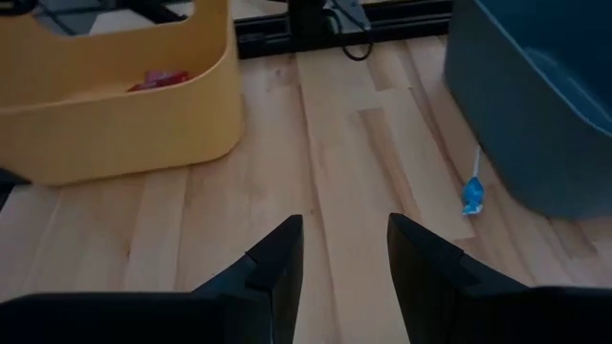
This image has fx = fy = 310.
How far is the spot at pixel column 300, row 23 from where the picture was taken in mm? 423
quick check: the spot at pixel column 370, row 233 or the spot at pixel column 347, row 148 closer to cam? spot at pixel column 370, row 233
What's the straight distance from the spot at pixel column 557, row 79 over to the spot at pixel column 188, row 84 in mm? 433
